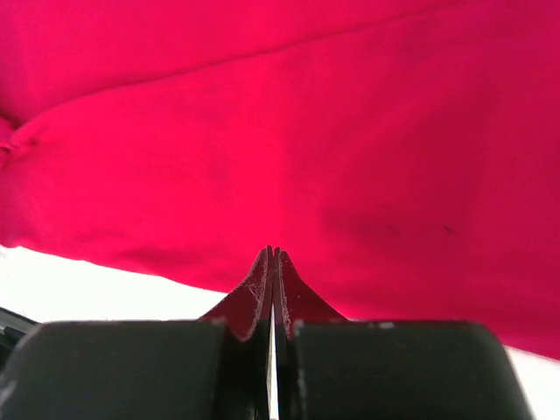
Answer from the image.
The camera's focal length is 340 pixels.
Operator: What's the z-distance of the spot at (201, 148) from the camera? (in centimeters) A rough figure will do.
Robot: That's 20 centimeters.
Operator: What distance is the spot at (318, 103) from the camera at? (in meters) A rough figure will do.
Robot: 0.16 meters.
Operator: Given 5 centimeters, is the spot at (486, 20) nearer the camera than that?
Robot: no
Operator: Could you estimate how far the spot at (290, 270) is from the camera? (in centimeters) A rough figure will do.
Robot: About 12 centimeters.
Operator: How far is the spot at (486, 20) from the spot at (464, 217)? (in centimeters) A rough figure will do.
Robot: Approximately 7 centimeters.
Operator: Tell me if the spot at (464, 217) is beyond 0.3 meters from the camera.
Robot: no
